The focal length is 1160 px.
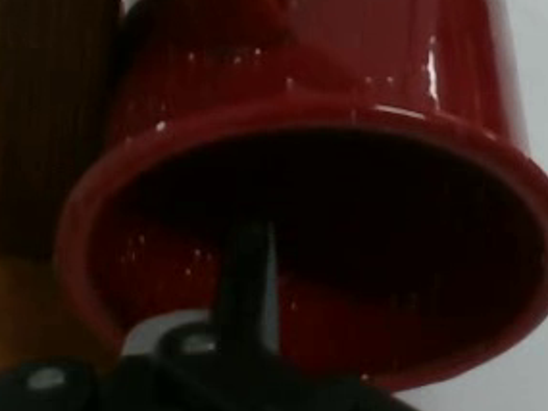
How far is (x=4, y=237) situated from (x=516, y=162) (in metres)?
0.14

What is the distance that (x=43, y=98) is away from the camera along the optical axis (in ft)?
0.77

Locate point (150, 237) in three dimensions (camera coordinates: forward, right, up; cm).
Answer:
(26.0, -2.7, -0.7)

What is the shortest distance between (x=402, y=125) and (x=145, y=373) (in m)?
0.07

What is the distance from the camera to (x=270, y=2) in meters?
0.20

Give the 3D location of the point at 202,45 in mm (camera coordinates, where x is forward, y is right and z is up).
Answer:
(205, -13, 28)

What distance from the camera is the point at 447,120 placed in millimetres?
192

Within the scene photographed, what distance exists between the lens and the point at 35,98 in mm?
234

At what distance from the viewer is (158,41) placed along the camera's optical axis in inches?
8.42

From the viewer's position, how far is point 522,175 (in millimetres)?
198

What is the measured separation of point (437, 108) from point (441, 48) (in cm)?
1.8

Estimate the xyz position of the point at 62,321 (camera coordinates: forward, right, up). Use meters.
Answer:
(0.286, -0.050, -0.028)

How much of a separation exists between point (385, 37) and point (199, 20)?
3.3 cm

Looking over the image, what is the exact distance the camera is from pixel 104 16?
21.3 cm

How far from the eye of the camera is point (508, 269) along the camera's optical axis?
0.781ft

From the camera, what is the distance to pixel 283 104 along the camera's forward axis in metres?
0.19
